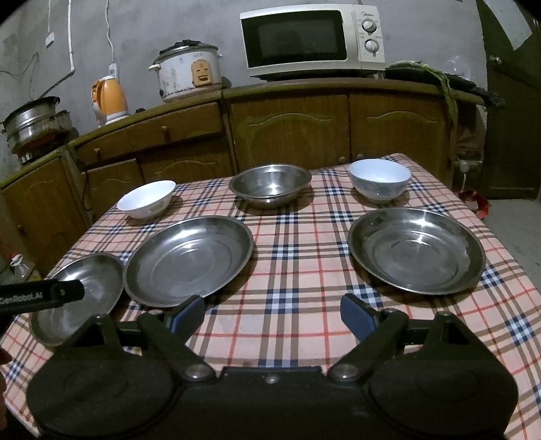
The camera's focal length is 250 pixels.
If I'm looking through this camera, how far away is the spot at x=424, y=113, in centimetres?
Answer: 62.7 centimetres
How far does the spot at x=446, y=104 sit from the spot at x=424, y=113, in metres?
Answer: 0.093 metres
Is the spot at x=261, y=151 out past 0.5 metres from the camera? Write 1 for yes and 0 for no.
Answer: 1
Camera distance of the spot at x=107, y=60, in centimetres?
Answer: 98.5 centimetres
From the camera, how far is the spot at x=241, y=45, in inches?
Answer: 38.1 inches
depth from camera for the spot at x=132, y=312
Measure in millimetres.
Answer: 311 millimetres
